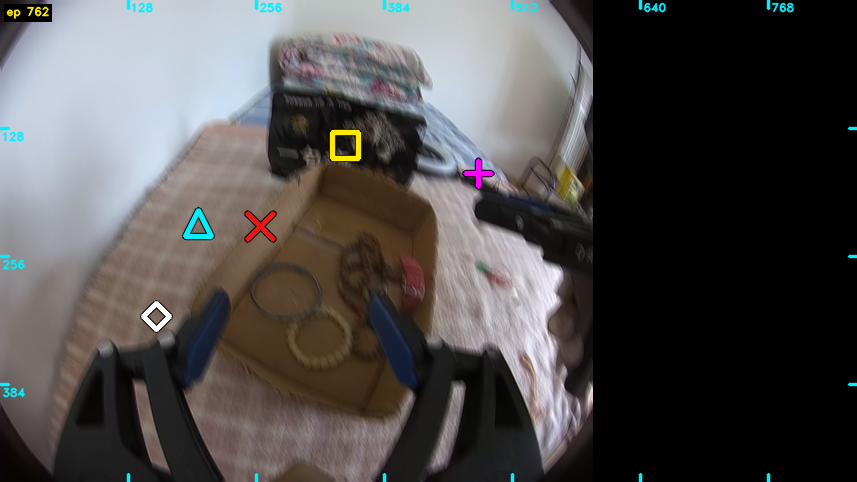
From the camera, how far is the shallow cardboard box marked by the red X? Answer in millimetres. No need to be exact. about 219 millimeters
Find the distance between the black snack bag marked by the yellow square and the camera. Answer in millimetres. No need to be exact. about 325 millimeters
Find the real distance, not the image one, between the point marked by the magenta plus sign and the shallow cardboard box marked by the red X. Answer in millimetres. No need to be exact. about 661 millimeters
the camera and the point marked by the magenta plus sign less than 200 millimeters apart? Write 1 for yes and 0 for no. 0
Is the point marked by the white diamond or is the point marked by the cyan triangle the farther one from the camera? the point marked by the cyan triangle
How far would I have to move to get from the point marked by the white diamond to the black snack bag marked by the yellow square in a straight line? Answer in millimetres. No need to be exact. about 338 millimeters
